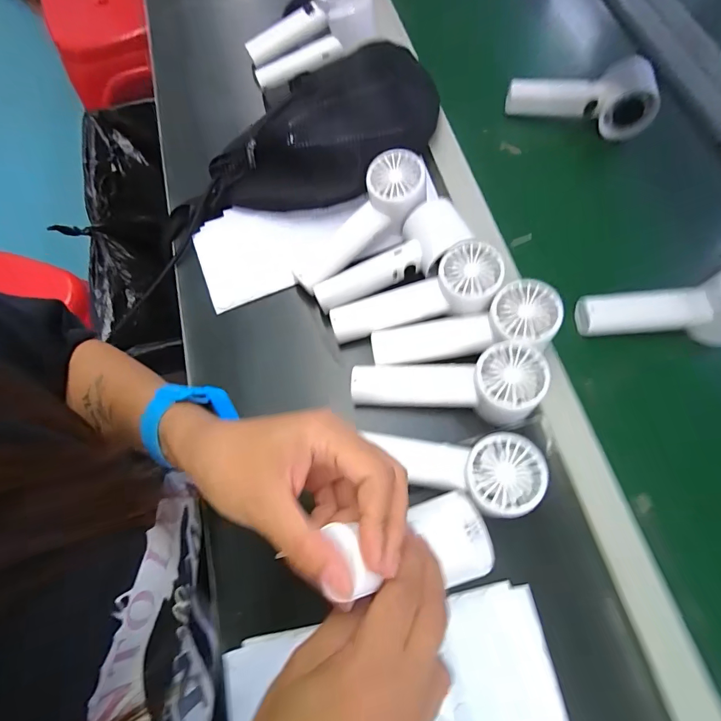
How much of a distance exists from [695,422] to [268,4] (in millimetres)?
779

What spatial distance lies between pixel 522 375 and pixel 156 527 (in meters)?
0.263

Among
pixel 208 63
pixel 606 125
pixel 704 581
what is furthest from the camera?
pixel 208 63

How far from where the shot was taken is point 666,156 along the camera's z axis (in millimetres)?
467

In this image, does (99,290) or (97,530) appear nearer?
(97,530)

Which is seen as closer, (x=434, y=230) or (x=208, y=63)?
(x=434, y=230)

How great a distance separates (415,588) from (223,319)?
1.008 ft

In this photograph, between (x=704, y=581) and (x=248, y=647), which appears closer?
(x=248, y=647)

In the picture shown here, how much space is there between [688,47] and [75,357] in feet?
2.628

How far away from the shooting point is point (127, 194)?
2.429ft

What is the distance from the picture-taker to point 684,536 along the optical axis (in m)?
0.376

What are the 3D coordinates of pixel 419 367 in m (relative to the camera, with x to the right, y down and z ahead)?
(0.051, 0.006, 0.346)

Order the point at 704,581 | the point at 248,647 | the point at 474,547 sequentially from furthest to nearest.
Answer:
the point at 704,581, the point at 248,647, the point at 474,547

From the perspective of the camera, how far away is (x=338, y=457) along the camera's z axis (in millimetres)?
189

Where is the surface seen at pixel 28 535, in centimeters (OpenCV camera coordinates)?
(-15.0, 7.9, 18.1)

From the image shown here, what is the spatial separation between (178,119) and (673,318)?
2.444 ft

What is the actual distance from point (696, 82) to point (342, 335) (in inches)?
23.54

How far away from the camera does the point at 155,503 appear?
0.723 feet

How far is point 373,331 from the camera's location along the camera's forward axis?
36.4cm

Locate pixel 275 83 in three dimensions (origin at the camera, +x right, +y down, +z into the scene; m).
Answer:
(-0.103, -0.336, 0.483)

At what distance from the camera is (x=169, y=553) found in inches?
8.94

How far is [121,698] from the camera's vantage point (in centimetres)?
18.8

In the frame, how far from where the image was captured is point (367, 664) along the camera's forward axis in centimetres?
16.0
